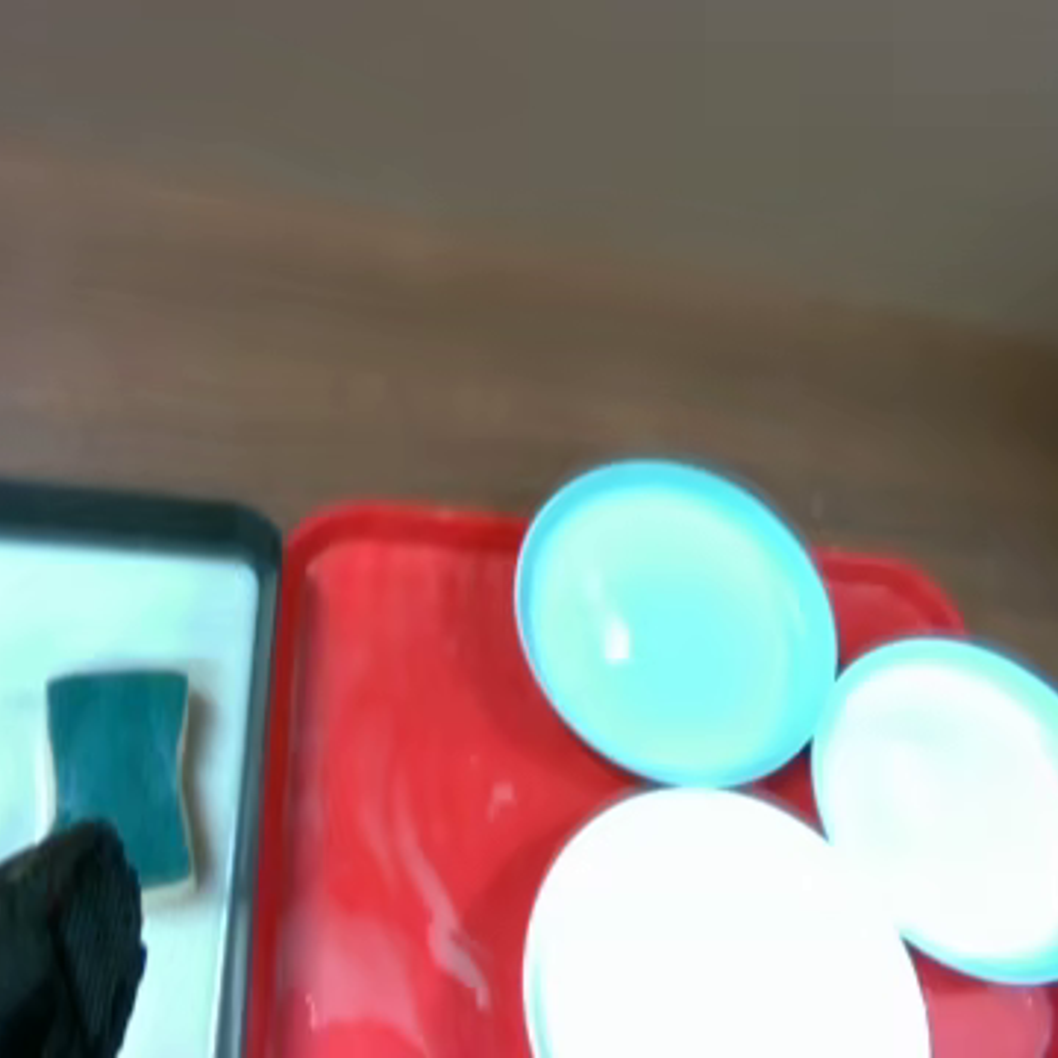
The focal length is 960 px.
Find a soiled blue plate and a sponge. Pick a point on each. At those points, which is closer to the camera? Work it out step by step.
Soiled blue plate: pixel (674, 612), depth: about 52.9 cm
Sponge: pixel (119, 709), depth: about 38.3 cm
Compare the depths: 38.3 < 52.9
Closer: sponge
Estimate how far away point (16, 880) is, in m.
0.08
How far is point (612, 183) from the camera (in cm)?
64.2
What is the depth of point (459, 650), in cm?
48.0
